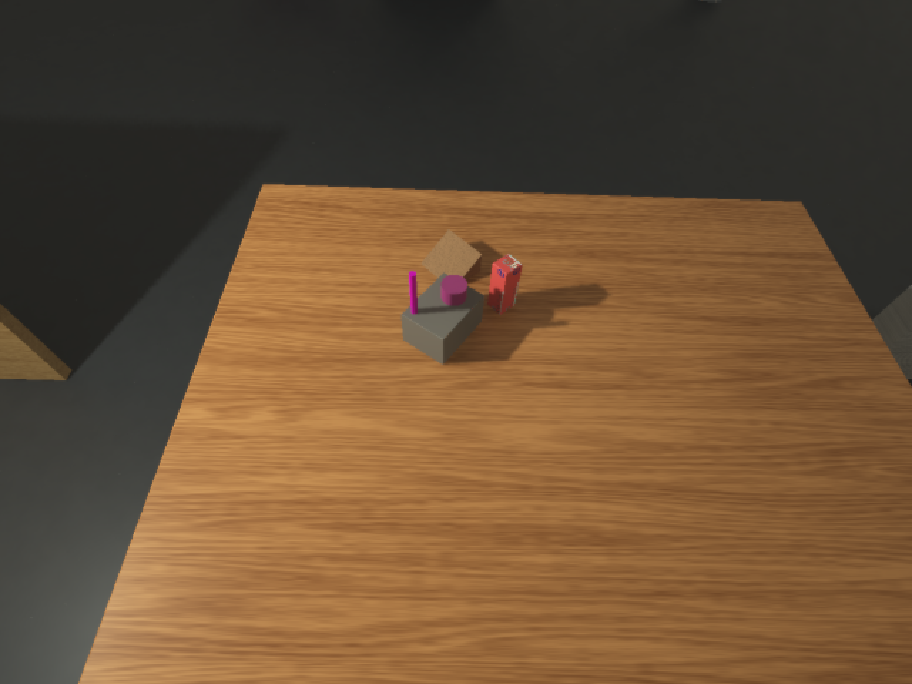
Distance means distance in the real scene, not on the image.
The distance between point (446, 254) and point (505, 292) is 10.9cm.
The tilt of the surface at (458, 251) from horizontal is 32°.
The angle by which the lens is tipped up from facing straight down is 36°.
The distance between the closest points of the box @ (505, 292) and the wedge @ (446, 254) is 4.5cm.
